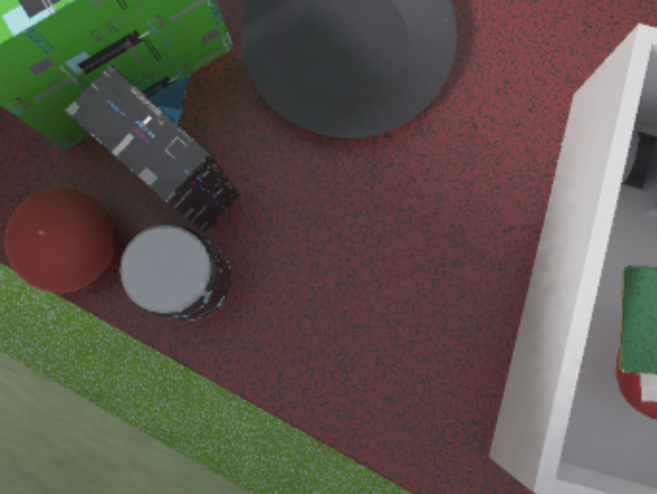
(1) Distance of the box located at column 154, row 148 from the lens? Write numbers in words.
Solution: twenty-three inches
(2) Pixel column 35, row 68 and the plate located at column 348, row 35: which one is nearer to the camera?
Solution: pixel column 35, row 68
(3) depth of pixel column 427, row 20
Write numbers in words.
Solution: twenty-nine inches
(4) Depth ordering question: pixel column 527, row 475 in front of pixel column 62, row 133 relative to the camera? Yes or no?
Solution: yes
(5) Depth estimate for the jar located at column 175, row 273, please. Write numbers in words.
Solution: twenty-four inches
